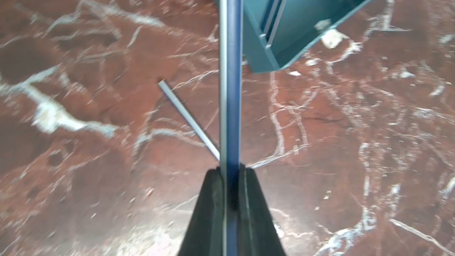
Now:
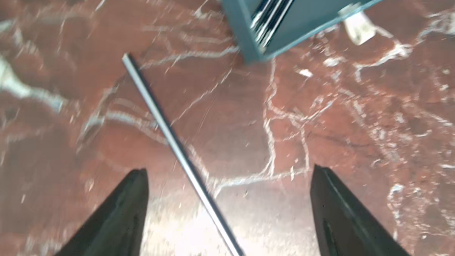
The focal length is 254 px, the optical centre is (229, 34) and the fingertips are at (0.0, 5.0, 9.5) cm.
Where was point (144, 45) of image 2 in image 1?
[173, 70]
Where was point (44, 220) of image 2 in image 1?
[115, 229]
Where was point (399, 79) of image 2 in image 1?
[357, 68]
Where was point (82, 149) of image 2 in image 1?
[136, 164]
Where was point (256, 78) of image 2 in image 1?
[261, 83]
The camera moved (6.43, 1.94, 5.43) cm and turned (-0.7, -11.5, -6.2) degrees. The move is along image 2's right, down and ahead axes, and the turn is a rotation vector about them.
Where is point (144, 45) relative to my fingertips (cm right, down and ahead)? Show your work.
In image 1: (173, 70)
Lens distortion: small
With the camera's turn undone = (173, 70) rotated by (0.7, 11.5, 6.2) degrees = (222, 63)
Disparity in x = 222 - 144 = 78 px
Pixels from centre = 222 - 229 = -7 px
Depth = (focal length * move right - pixels from centre * move ahead) / disparity = (254 * 6.43 - (-7) * 5.43) / 78 = (1633.22 - (-38.01)) / 78 = 1671.23 / 78 = 21.4 cm
Right of the camera = (x - centre x) * depth / focal length = (144 - 229) * 21.4 / 254 = -7.2 cm
Down from the camera = (y - centre y) * depth / focal length = (45 - 34) * 21.4 / 254 = 0.9 cm
From the fingertips = (right, down, depth) - fingertips = (-7.2, 0.9, 21.4) - (0.0, 5.0, 9.5) = (-7.2, -4.1, 11.9) cm
Between the fingers? no
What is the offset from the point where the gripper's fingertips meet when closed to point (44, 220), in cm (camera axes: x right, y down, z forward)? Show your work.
In image 1: (115, 229)
Lens distortion: small
With the camera's turn undone = (115, 229) rotated by (0.7, 11.5, 6.2) degrees = (154, 201)
Disparity in x = 154 - 44 = 110 px
Pixels from centre = 154 - 229 = -75 px
Depth = (focal length * move right - pixels from centre * move ahead) / disparity = (254 * 6.43 - (-75) * 5.43) / 110 = (1633.22 - (-407.25)) / 110 = 2040.47 / 110 = 18.5 cm
Right of the camera ~ -13.5 cm
Down from the camera ~ 12.7 cm
From the fingertips = (right, down, depth) - fingertips = (-13.5, 12.7, 18.5) - (0.0, 5.0, 9.5) = (-13.5, 7.7, 9.0) cm
Between the fingers? no
